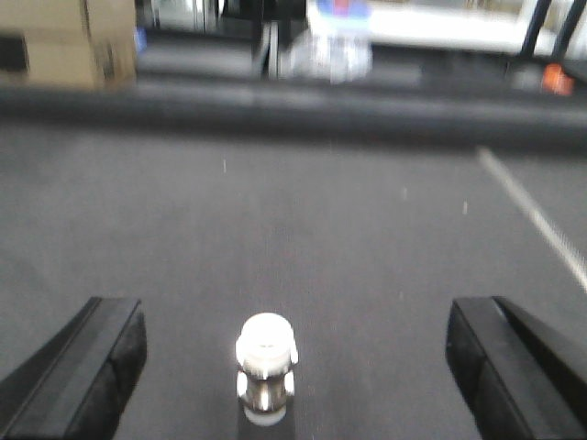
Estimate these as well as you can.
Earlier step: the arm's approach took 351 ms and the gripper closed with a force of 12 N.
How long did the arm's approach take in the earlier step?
351 ms
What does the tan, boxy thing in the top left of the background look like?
It looks like a cardboard box.
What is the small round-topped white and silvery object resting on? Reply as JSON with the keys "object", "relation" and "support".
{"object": "small white and silvery object", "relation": "on", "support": "dark grey surface"}
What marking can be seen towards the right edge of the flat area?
There is a pale, straight diagonal stripe.
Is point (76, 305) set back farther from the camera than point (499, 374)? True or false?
true
